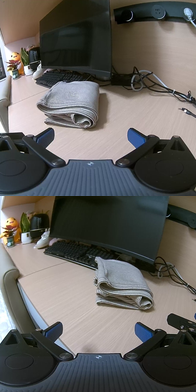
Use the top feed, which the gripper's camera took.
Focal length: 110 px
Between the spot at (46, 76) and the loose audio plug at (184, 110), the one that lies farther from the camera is the spot at (46, 76).
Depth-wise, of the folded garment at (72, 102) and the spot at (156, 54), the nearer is the folded garment at (72, 102).
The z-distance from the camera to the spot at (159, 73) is 40.4 cm.
